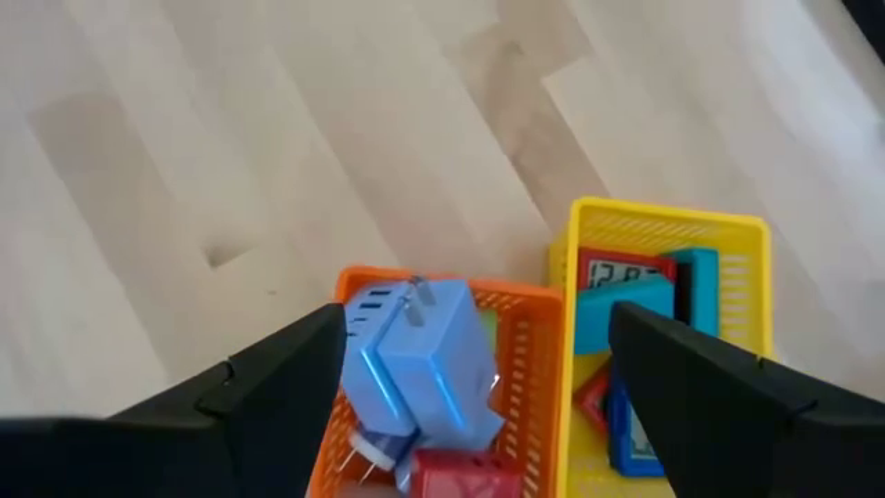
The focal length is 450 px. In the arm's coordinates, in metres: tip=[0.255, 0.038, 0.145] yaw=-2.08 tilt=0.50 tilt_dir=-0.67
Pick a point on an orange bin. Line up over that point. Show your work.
Orange bin: at (533, 363)
Spot straight below the gripper: (449, 317)
Gap right in the picture ≈ 0.050 m
Gap up in the picture ≈ -0.025 m
Picture right, in the arm's axes = (cos(yaw), sin(yaw)) = (cos(-2.08), sin(-2.08)) = (-0.487, -0.873)
Picture up, in the arm's axes = (-sin(yaw), cos(yaw)) = (0.873, -0.487)
Move = gap right · picture right + gap up · picture up = 0.050 · (-0.487, -0.873) + (-0.025) · (0.873, -0.487) = (-0.046, -0.031) m
New position = tip + move = (0.255, 0.038) + (-0.046, -0.031) = (0.209, 0.007) m
Distance to move = √((-0.046)² + (-0.031)²) = 0.055 m
Lined up to begin with (within 0.02 m)? 0.055 ≥ 0.02, so no
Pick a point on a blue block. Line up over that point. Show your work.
Blue block: at (422, 363)
Spot straight below the gripper: (449, 317)
Gap right in the picture ≈ -0.012 m
Gap up in the picture ≈ -0.017 m
Picture right, in the arm's axes = (cos(yaw), sin(yaw)) = (cos(-2.08), sin(-2.08)) = (-0.487, -0.873)
Picture up, in the arm's axes = (-sin(yaw), cos(yaw)) = (0.873, -0.487)
Move = gap right · picture right + gap up · picture up = -0.012 · (-0.487, -0.873) + (-0.017) · (0.873, -0.487) = (-0.009, 0.019) m
New position = tip + move = (0.255, 0.038) + (-0.009, 0.019) = (0.246, 0.057) m
Distance to move = √((-0.009)² + 0.019²) = 0.021 m
Lined up to begin with (within 0.02 m)? 0.021 ≥ 0.02, so no
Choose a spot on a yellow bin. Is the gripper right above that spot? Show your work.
Yellow bin: at (740, 282)
Spot straight below the gripper: (449, 317)
Gap right in the picture ≈ 0.167 m
Gap up in the picture ≈ 0.019 m
Picture right, in the arm's axes = (cos(yaw), sin(yaw)) = (cos(-2.08), sin(-2.08)) = (-0.487, -0.873)
Picture up, in the arm's axes = (-sin(yaw), cos(yaw)) = (0.873, -0.487)
Move = gap right · picture right + gap up · picture up = 0.167 · (-0.487, -0.873) + 0.019 · (0.873, -0.487) = (-0.065, -0.155) m
New position = tip + move = (0.255, 0.038) + (-0.065, -0.155) = (0.190, -0.117) m
Distance to move = √((-0.065)² + (-0.155)²) = 0.168 m
Lined up (within 0.02 m)? 0.168 ≥ 0.02, so no
